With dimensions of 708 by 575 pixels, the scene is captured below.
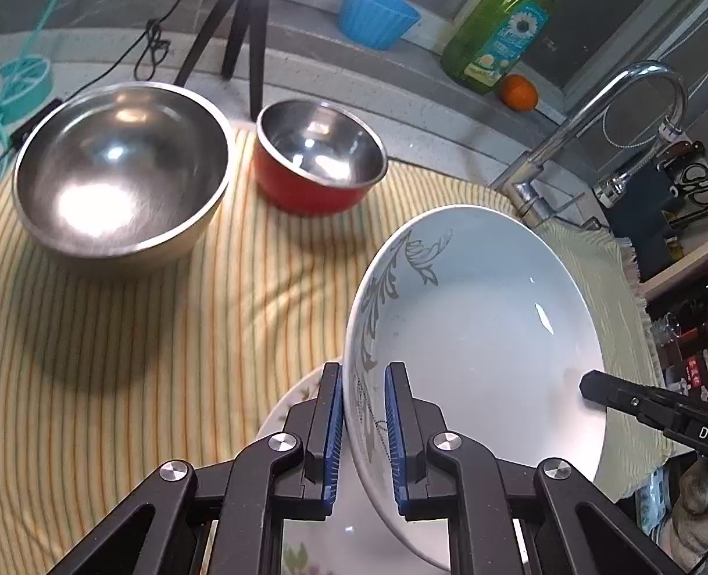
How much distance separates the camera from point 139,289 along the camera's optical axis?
0.666ft

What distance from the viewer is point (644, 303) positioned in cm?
49.5

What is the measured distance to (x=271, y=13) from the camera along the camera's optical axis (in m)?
0.35

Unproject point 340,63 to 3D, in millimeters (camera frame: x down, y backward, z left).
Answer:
(-293, -402, 20)

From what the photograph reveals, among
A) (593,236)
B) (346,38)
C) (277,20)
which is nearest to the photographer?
(277,20)

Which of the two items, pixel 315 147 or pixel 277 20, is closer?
pixel 315 147

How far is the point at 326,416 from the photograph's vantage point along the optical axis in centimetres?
9.1

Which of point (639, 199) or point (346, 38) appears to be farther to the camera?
point (639, 199)

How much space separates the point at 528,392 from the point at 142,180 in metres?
0.28

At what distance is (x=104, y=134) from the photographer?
18.6 centimetres

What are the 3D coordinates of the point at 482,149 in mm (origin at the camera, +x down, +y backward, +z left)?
(-233, -545, -217)

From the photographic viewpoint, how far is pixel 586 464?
15.0 cm

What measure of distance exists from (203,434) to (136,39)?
450 millimetres

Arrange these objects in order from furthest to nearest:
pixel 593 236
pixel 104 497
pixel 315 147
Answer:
pixel 593 236 → pixel 315 147 → pixel 104 497

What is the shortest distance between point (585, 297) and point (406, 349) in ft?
1.35

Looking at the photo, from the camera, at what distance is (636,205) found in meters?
0.56

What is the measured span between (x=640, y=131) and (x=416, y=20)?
53.7cm

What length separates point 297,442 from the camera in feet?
0.26

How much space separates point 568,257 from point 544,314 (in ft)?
1.08

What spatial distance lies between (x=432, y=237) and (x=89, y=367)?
211 millimetres

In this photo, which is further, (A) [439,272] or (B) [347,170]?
(B) [347,170]

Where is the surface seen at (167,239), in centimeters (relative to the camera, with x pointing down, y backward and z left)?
(-2.3, -15.6, 9.1)

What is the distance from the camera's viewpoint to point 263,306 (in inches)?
9.25
